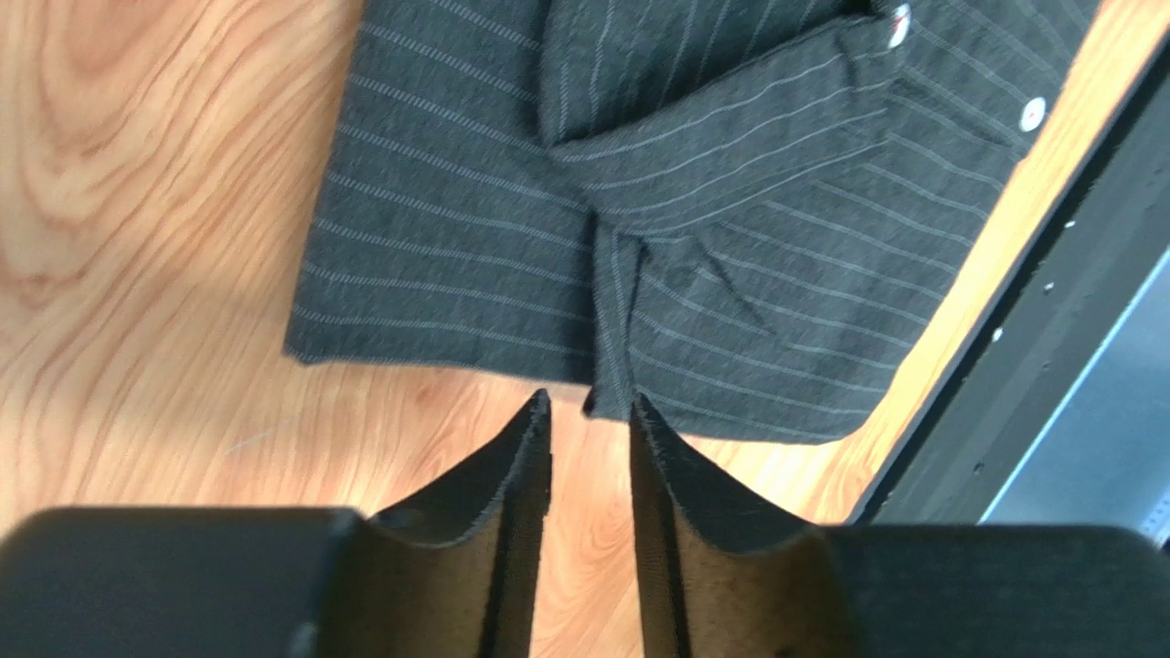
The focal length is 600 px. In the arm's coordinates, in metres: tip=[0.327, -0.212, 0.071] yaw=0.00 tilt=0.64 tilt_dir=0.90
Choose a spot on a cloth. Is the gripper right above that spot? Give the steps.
Cloth: at (660, 190)
Spot straight below the gripper: (520, 331)
Offset right in the picture ≈ 0.037 m
Offset up in the picture ≈ 0.048 m
Picture right, in the arm's axes = (cos(yaw), sin(yaw)) = (cos(0.00), sin(0.00)) = (1.000, 0.000)
Picture up, in the arm's axes = (-sin(yaw), cos(yaw)) = (0.000, 1.000)
Move = offset right × picture right + offset up × picture up = 0.037 × (1.000, 0.000) + 0.048 × (0.000, 1.000) = (0.037, 0.048) m
Target = tip + move = (0.327, -0.212) + (0.037, 0.048) = (0.364, -0.164) m
Length of the move = √(0.037² + 0.048²) = 0.061 m
Lined up (within 0.02 m)? 0.061 ≥ 0.02, so no
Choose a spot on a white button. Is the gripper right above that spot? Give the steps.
White button: at (1034, 111)
Spot straight below the gripper: (520, 331)
Offset right in the picture ≈ 0.199 m
Offset up in the picture ≈ 0.070 m
Picture right, in the arm's axes = (cos(yaw), sin(yaw)) = (cos(0.00), sin(0.00)) = (1.000, 0.000)
Picture up, in the arm's axes = (-sin(yaw), cos(yaw)) = (0.000, 1.000)
Move = offset right × picture right + offset up × picture up = 0.199 × (1.000, 0.000) + 0.070 × (0.000, 1.000) = (0.199, 0.070) m
Target = tip + move = (0.327, -0.212) + (0.199, 0.070) = (0.526, -0.142) m
Length of the move = √(0.199² + 0.070²) = 0.211 m
Lined up (within 0.02 m)? 0.211 ≥ 0.02, so no
